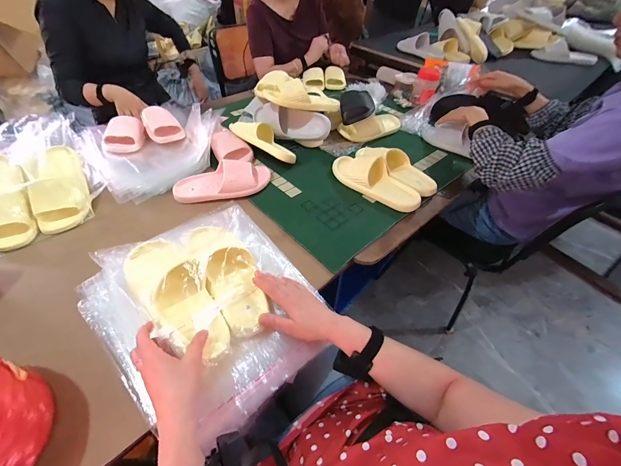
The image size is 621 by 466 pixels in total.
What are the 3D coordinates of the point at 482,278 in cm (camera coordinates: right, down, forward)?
(94.1, 24.6, 150.4)

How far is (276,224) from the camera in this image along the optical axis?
0.68 m

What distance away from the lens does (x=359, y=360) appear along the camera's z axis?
45.4 cm

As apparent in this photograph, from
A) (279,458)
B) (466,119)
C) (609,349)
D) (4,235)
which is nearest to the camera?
(279,458)

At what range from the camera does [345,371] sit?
1.625 feet

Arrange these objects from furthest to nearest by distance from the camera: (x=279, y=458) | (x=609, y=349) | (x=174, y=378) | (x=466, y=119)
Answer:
1. (x=609, y=349)
2. (x=466, y=119)
3. (x=279, y=458)
4. (x=174, y=378)

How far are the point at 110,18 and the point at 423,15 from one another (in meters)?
2.26

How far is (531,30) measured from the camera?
162.8 centimetres

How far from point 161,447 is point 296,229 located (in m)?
0.46

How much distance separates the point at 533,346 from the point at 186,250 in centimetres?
153.8

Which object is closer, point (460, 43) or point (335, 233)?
point (335, 233)

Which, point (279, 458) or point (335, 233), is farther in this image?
point (335, 233)

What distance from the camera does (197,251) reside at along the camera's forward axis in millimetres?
494

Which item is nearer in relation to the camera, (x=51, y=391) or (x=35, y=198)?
(x=51, y=391)

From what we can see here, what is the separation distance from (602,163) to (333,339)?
764mm

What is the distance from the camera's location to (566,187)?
72.9cm

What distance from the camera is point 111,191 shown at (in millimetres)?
735

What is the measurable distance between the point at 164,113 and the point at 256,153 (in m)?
0.37

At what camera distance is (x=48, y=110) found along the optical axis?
2.07 m

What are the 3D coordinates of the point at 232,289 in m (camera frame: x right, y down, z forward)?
(-0.142, 0.101, 0.499)

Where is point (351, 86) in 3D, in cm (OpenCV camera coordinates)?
(21.1, -74.5, 140.3)

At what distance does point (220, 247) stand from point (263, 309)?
13.9 centimetres

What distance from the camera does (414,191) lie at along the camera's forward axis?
2.449ft
